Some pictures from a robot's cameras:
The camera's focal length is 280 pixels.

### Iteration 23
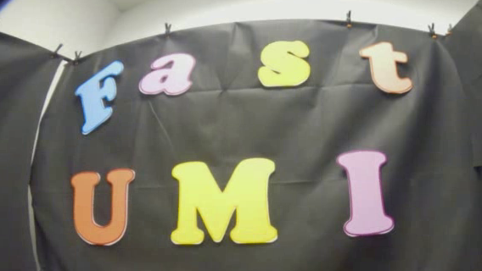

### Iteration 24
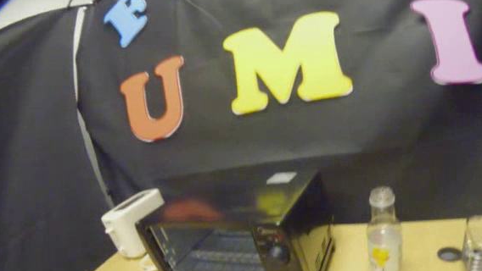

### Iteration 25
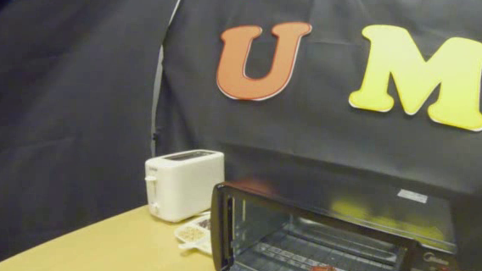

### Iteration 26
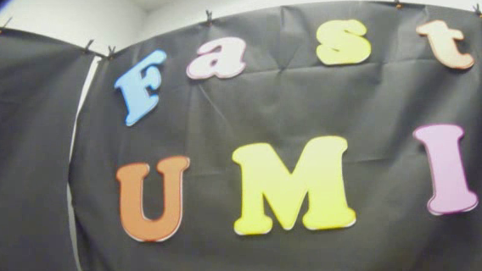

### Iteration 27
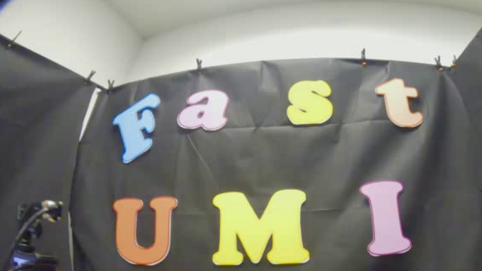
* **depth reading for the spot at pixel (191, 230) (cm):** 96.5
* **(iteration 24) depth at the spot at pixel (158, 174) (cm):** 94.8
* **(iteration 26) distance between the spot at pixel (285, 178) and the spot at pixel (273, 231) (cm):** 17.5
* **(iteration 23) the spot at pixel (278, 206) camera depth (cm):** 79.6
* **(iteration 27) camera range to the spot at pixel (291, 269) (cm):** 79.6
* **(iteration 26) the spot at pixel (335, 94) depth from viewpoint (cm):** 83.4
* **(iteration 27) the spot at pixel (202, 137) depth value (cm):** 118.6
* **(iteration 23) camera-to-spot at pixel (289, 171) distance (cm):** 83.9
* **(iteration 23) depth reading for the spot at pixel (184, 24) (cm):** 127.9
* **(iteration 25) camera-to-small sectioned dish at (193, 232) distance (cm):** 59.7
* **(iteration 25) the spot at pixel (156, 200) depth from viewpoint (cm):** 68.7
